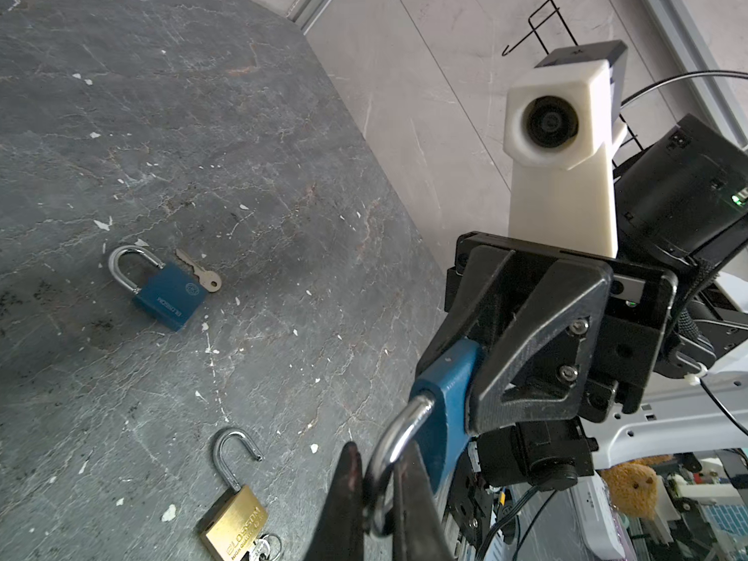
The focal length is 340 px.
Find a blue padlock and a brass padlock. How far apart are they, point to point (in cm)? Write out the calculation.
Blue padlock: pixel (172, 294), depth ≈ 23.8 cm
Brass padlock: pixel (229, 536), depth ≈ 20.6 cm
Gap across the image ≈ 14.6 cm
Depth gap = 23.8 − 20.6 = 3.2 cm
Straight-line distance = √(gap across the image² + depth gap²) = √(14.6² + 3.2²) = 14.9 cm
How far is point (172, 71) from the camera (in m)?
0.352
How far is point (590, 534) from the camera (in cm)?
62.2
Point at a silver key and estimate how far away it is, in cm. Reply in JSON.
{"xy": [208, 277], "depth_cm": 28.1}
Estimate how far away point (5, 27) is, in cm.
24.3
